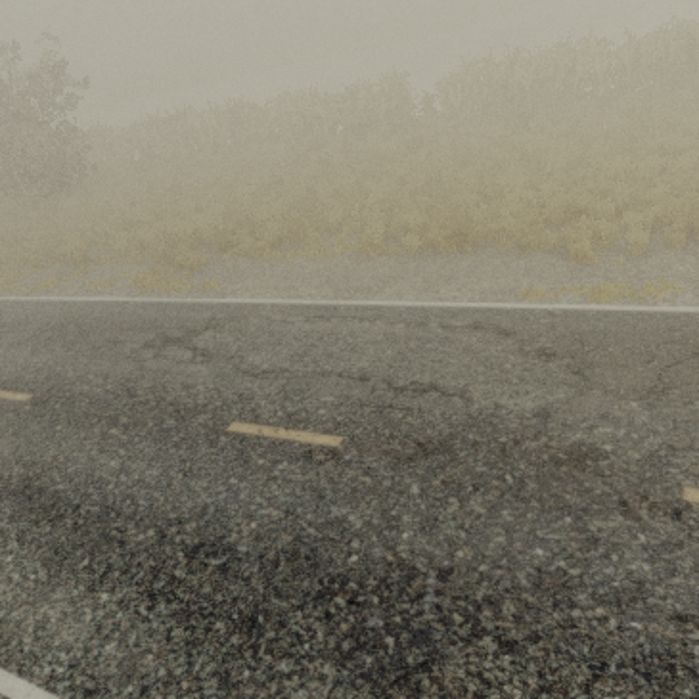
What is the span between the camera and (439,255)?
471 inches

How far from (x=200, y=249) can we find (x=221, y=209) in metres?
2.20

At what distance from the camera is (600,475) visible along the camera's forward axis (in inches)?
233

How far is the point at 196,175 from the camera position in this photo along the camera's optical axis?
2208 centimetres

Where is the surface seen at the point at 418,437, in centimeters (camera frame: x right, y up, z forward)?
(77, -101, 695)

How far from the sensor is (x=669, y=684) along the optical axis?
4219mm

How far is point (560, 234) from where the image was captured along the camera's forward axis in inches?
434

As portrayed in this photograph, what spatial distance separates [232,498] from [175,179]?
55.3ft

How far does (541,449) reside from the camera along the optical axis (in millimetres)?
6405

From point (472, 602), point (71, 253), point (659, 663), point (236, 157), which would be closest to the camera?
point (659, 663)

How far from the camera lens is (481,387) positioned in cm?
755

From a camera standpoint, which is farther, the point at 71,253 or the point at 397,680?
the point at 71,253

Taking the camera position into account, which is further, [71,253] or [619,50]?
[619,50]

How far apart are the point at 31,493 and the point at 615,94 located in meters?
18.9

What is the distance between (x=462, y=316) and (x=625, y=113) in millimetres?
11840

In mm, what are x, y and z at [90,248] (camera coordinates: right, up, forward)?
(-7667, 2978, 17897)

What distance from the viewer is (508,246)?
11.6 metres

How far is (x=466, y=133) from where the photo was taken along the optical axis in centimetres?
1927

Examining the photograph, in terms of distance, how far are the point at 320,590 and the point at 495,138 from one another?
1529cm

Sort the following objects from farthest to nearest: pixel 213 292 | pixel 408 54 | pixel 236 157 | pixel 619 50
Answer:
pixel 408 54
pixel 236 157
pixel 619 50
pixel 213 292

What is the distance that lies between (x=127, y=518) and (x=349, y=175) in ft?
43.3

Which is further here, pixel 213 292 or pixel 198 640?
pixel 213 292

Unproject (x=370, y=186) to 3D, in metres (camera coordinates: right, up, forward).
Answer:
(0.50, 4.16, 16.00)
